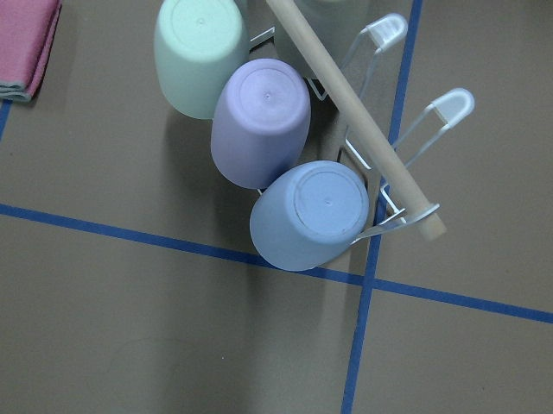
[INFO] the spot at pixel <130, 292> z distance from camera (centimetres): 39.1
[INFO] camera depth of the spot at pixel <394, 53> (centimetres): 42.2
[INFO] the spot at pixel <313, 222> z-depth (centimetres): 24.1
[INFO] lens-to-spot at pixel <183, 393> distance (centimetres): 38.0
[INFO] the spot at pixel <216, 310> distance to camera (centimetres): 39.0
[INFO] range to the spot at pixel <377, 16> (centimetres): 42.7
